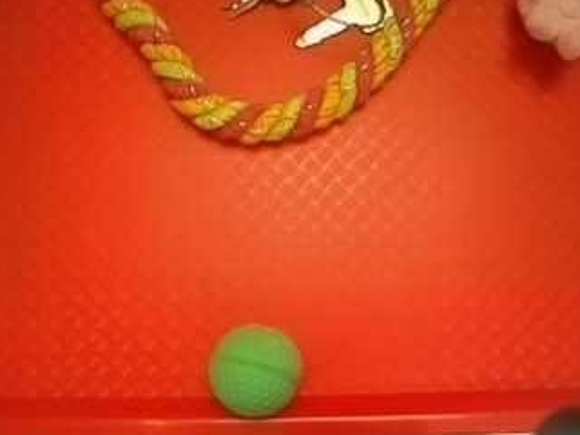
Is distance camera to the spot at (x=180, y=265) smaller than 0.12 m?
No
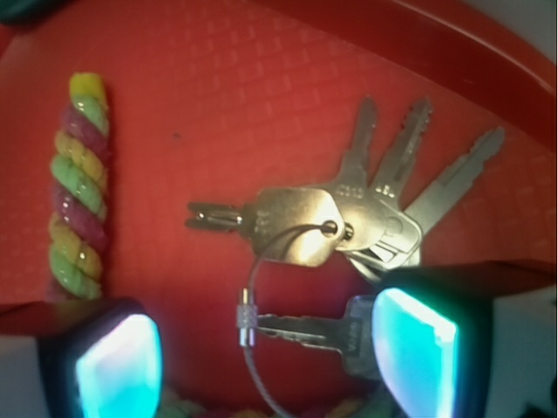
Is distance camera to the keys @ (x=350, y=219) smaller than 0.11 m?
Yes
